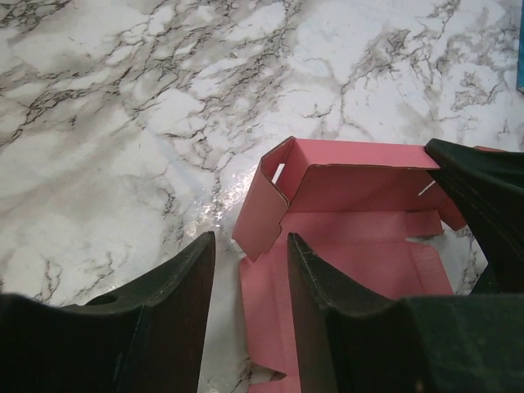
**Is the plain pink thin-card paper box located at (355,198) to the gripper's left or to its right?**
right

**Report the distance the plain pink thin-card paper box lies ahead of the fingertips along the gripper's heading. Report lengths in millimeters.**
58 millimetres

